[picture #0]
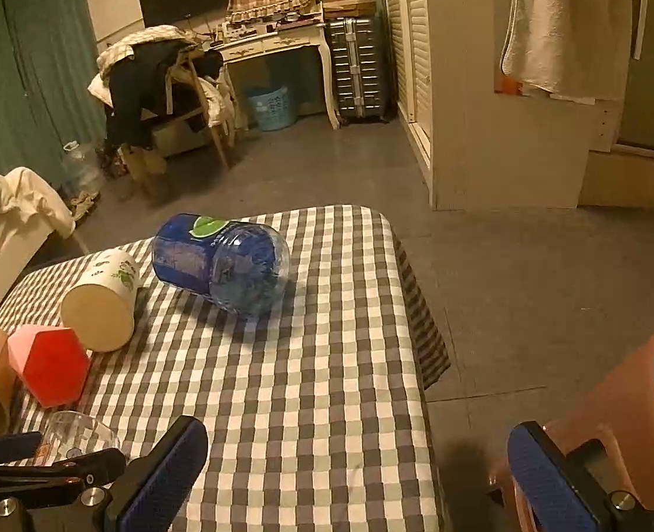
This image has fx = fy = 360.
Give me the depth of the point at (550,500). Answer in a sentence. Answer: The image puts the point at (550,500) at a depth of 6.4 centimetres.
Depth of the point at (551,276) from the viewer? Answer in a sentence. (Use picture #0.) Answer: From where the picture was taken, the point at (551,276) is about 95.5 centimetres away.
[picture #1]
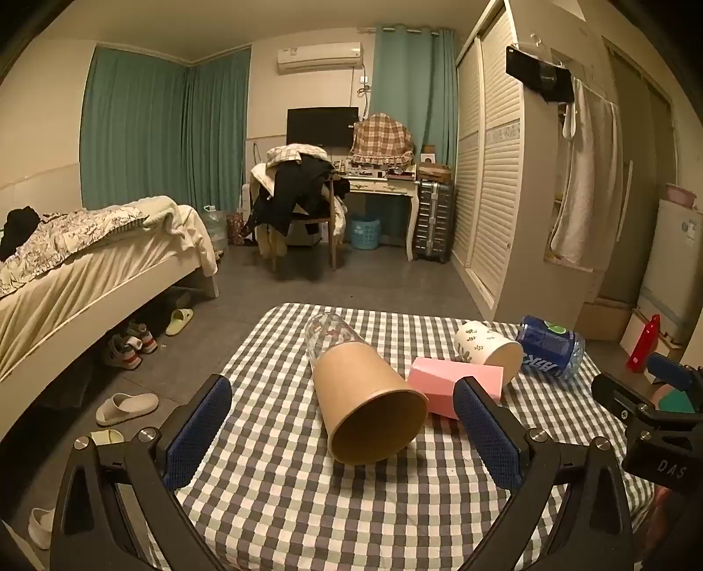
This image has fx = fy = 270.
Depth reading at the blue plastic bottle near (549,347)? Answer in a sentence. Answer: In camera coordinates, the blue plastic bottle near (549,347) has a depth of 28.5 centimetres.
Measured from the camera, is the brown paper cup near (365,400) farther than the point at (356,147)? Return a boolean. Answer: False
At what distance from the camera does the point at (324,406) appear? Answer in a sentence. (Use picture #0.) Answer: The distance from the camera to the point at (324,406) is 20.8 centimetres.
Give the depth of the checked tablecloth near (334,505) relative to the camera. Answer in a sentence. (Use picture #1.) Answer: In camera coordinates, the checked tablecloth near (334,505) has a depth of 17.0 centimetres.
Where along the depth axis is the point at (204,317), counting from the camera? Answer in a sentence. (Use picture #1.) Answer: The point at (204,317) has a depth from the camera of 138.8 centimetres.
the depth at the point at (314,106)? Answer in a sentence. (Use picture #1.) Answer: The point at (314,106) appears at a camera distance of 225.0 centimetres.
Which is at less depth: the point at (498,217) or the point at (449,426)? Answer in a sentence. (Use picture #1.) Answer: Between the point at (498,217) and the point at (449,426), the one closer to the camera is the point at (449,426).
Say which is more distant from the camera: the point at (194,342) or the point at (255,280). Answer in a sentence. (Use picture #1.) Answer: Between the point at (255,280) and the point at (194,342), the one that lies farther from the camera is the point at (255,280).
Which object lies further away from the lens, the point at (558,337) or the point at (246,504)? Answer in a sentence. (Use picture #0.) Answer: As for the point at (558,337) and the point at (246,504), the farther away is the point at (558,337).
